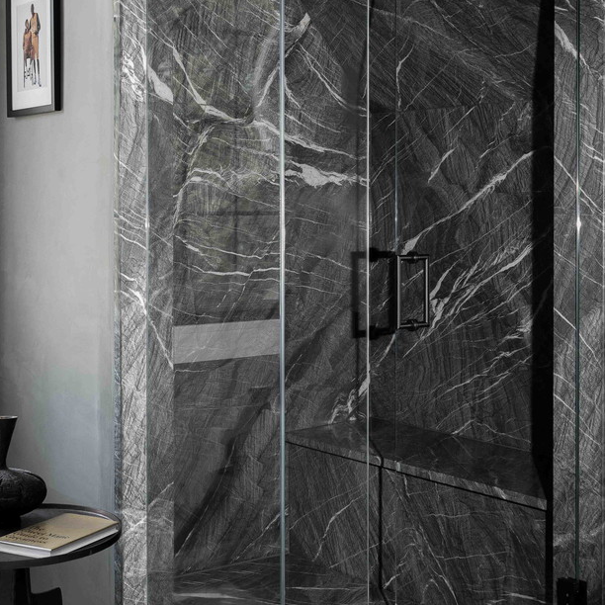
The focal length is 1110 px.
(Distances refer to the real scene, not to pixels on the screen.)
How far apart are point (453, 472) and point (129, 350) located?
3.29 ft

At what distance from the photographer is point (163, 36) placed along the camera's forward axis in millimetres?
2658

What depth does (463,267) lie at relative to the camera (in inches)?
122

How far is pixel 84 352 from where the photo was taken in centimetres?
288

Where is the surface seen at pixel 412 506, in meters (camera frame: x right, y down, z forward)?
(0.31, 0.57, 3.10)

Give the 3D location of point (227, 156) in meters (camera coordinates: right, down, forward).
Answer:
(-0.17, -0.33, 2.48)

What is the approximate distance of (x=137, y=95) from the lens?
272cm

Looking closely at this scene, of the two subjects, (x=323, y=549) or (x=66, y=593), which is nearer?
(x=323, y=549)

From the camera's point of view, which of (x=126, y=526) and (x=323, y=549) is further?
(x=126, y=526)

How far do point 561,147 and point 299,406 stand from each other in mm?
1084

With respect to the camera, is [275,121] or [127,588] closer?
[275,121]

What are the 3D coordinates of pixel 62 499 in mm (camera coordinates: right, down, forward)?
(-653, 537, 2997)

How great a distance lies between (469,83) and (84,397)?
1.34m

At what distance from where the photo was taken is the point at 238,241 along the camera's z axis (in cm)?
244

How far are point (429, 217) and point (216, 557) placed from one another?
1.10 m

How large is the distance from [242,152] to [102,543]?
90cm

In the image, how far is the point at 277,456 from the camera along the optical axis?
90.3 inches

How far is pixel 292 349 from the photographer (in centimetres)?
228

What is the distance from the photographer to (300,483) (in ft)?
7.46

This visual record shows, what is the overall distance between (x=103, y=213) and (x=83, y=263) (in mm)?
170

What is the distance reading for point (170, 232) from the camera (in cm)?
266
